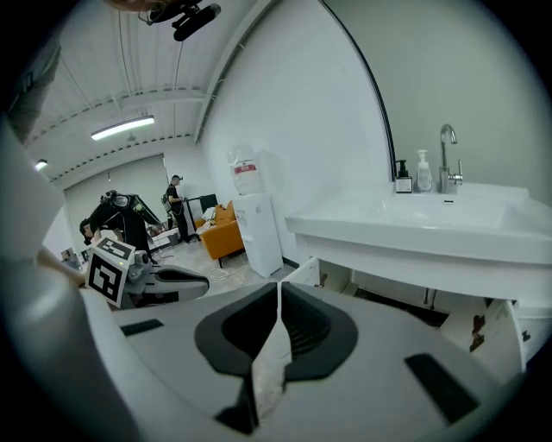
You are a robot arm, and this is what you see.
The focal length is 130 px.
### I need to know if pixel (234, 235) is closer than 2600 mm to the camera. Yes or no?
yes

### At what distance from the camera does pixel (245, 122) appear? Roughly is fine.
roughly 48 in

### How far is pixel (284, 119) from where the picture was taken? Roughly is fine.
roughly 34 in

